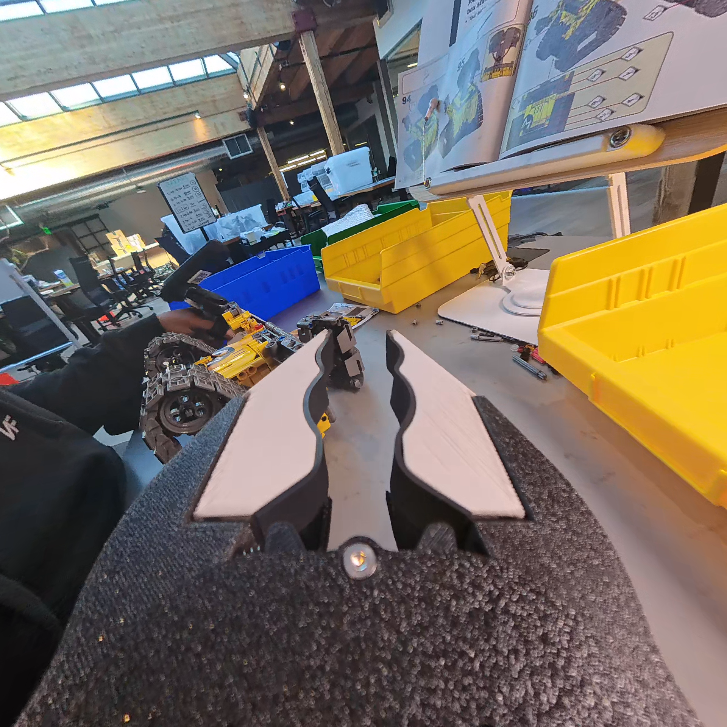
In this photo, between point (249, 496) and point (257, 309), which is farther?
point (257, 309)

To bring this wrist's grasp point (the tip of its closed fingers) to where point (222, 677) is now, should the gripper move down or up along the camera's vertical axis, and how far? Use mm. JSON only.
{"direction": "down", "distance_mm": 55}

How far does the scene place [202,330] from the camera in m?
0.476

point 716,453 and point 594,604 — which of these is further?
point 716,453

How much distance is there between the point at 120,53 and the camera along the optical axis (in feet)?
12.618

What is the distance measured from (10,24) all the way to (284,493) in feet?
20.845

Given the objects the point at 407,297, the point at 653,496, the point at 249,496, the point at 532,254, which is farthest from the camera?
the point at 532,254

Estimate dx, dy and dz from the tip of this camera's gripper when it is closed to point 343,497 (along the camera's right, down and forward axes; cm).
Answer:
(-1.5, 11.5, 7.6)

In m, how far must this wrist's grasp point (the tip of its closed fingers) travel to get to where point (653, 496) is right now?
0.184

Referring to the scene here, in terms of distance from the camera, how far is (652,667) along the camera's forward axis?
4.4cm

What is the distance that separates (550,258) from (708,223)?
28.2 centimetres

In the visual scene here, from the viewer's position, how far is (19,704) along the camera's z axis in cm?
17.6

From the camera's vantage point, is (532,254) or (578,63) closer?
(578,63)

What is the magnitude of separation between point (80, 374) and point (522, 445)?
552 mm

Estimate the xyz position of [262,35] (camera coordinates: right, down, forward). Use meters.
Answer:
(-1.441, -4.673, 4.339)

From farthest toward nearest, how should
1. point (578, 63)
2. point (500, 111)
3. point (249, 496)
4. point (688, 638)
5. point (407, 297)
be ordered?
point (407, 297) > point (500, 111) > point (578, 63) > point (688, 638) > point (249, 496)

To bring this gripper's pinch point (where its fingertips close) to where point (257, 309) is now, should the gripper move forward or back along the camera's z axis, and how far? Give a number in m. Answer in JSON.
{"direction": "forward", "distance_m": 0.482}

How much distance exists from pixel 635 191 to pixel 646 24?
12.151 feet

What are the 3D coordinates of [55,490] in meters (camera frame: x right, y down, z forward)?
(-0.244, 0.101, 0.242)

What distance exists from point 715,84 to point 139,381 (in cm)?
61.6

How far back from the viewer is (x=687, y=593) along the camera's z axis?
0.440 ft

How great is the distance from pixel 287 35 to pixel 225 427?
664.2cm

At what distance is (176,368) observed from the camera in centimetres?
19.9

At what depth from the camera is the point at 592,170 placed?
23.1cm

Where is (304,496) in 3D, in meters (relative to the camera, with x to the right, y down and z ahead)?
(-0.013, 0.030, 0.069)

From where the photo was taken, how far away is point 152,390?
0.179m

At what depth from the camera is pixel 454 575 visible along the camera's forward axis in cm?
5.0
